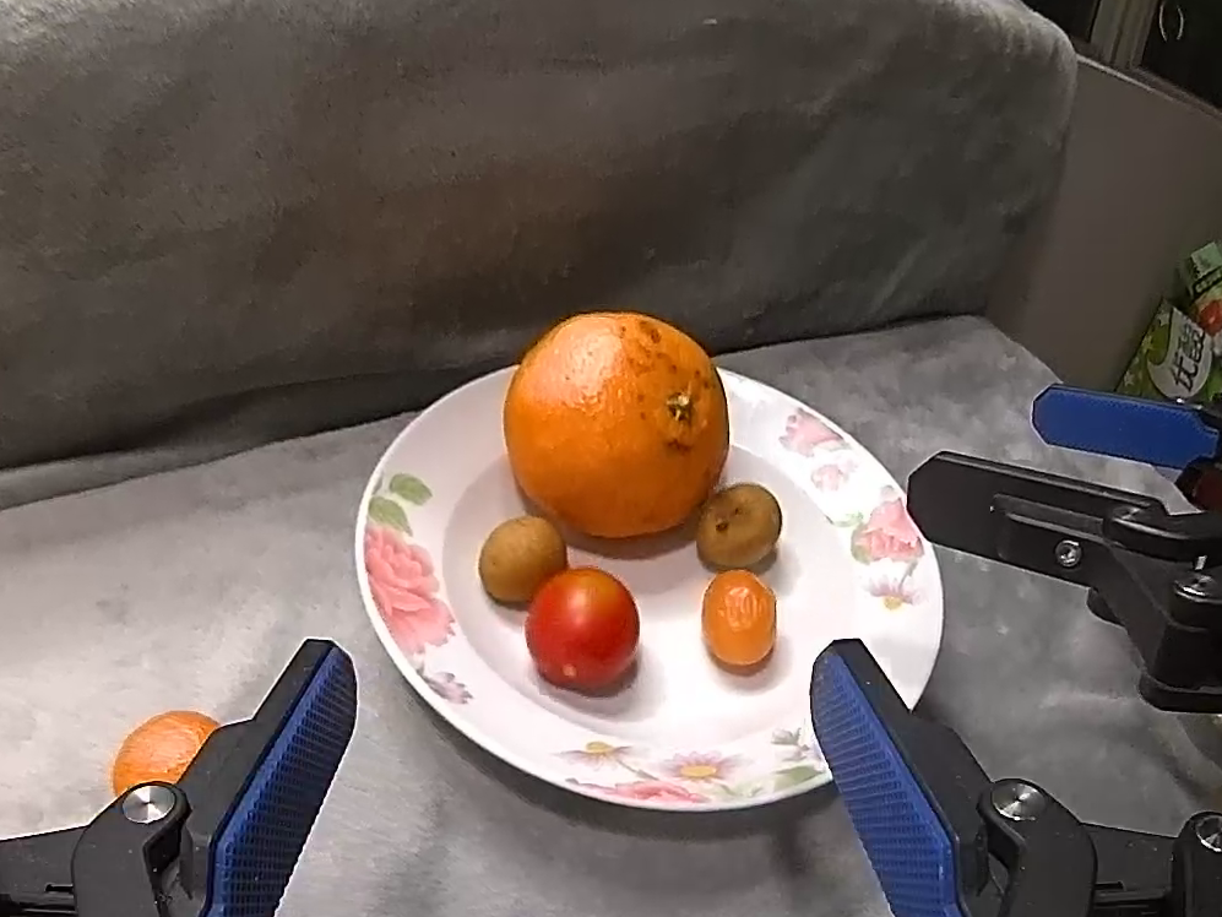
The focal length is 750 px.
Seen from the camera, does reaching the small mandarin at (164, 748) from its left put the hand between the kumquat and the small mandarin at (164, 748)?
no
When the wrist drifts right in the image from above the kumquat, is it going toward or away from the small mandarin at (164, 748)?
away from
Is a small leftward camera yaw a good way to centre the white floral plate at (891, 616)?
no
